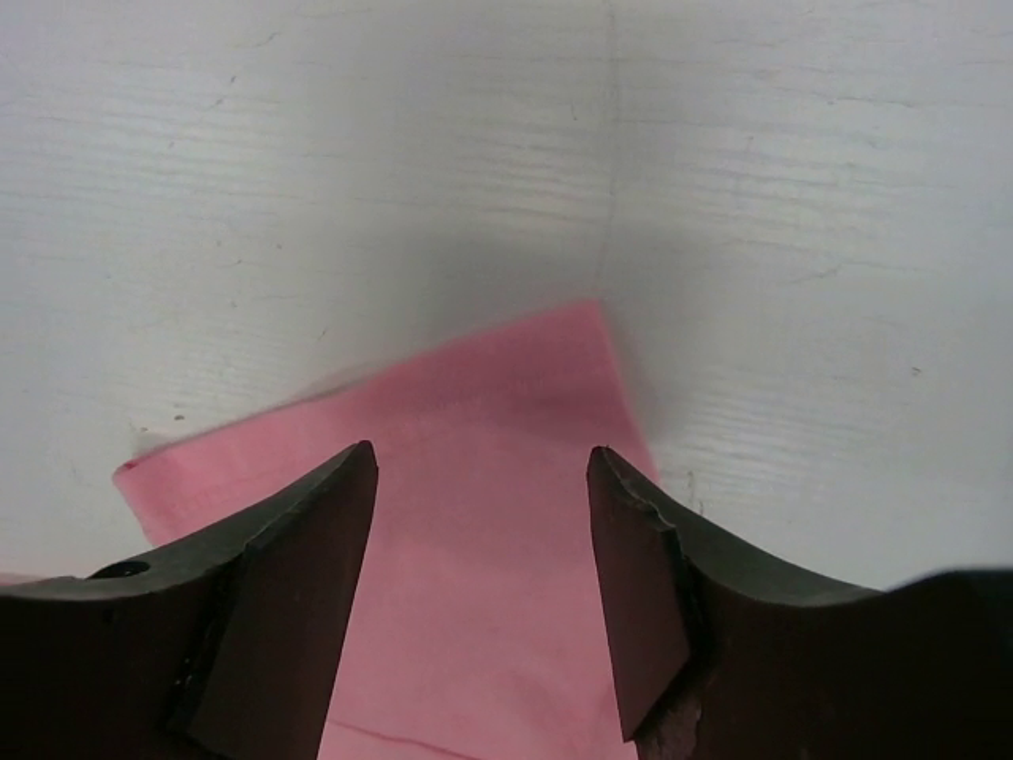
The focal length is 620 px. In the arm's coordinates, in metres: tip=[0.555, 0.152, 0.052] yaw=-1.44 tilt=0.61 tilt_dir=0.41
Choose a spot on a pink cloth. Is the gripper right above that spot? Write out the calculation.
Pink cloth: at (477, 656)
Going straight down, the gripper lands at: (505, 415)
Offset right in the picture ≈ -0.010 m
Offset up in the picture ≈ -0.090 m
Picture right, in the arm's axes = (cos(yaw), sin(yaw)) = (cos(-1.44), sin(-1.44)) = (0.130, -0.991)
Picture up, in the arm's axes = (-sin(yaw), cos(yaw)) = (0.991, 0.130)
Move = offset right × picture right + offset up × picture up = -0.010 × (0.130, -0.991) + (-0.090) × (0.991, 0.130) = (-0.090, -0.002) m
Target = tip + move = (0.555, 0.152) + (-0.090, -0.002) = (0.465, 0.150) m
Length of the move = √((-0.090)² + (-0.002)²) = 0.090 m
Lined up (within 0.02 m)? 0.090 ≥ 0.02, so no
